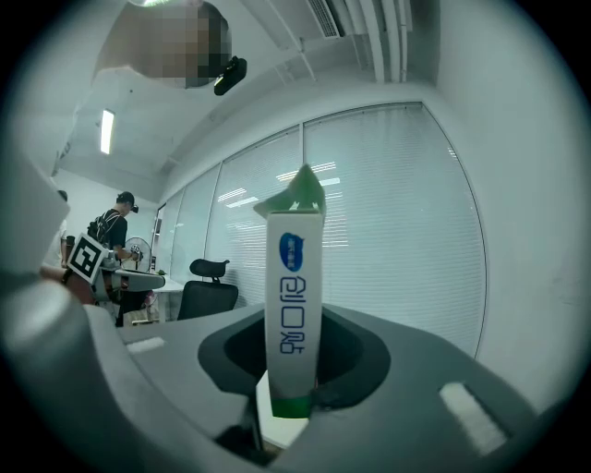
> Does the point at [393, 141] or the point at [406, 304] sit farther from the camera?
The point at [393, 141] is the more distant one.
> which one is more distant the point at [194, 166] or the point at [409, 224]
My answer is the point at [194, 166].
> does the point at [190, 233] sit further than 300 cm away from the lens
(Y/N)
N
> How far away from the viewer does the point at [366, 183] sit? I need it in centimeters.
I'd estimate 71.2 cm.
> Is the point at [328, 273] at less than 40 cm from the camera? (Y/N)
N
